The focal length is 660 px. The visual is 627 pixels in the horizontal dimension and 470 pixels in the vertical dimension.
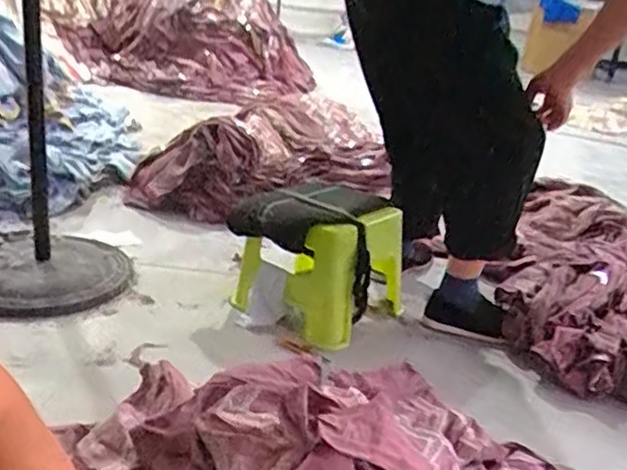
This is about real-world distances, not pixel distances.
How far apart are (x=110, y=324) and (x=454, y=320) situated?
0.79 m

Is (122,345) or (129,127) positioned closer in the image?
(122,345)

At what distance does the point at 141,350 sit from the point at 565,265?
98.4cm

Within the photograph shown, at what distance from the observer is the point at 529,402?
1.27 meters

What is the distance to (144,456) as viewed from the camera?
693mm

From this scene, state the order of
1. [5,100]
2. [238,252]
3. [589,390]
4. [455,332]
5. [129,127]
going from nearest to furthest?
[589,390] < [455,332] < [238,252] < [5,100] < [129,127]

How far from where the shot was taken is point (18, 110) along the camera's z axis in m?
2.03

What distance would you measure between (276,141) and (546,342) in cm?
117.8

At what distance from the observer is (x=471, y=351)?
1437 millimetres

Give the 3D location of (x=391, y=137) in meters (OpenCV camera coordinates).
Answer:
(0.195, -0.244, 1.641)

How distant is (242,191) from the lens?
6.372 ft

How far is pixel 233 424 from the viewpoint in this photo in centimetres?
63.0

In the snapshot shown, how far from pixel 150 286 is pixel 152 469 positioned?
0.91 metres

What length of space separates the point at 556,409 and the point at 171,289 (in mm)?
870

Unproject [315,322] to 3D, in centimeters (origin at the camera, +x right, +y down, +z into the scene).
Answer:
(0.4, 18.2, 135.6)

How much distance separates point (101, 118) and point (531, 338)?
69.94 inches

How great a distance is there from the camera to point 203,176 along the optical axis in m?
1.98

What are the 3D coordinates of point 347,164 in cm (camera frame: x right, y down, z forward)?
(10.3, -21.3, 197.4)

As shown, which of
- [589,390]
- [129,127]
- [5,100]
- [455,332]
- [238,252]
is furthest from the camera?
[129,127]

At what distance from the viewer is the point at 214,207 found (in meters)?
1.94

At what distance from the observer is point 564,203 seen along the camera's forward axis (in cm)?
198.1

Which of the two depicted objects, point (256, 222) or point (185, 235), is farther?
point (185, 235)
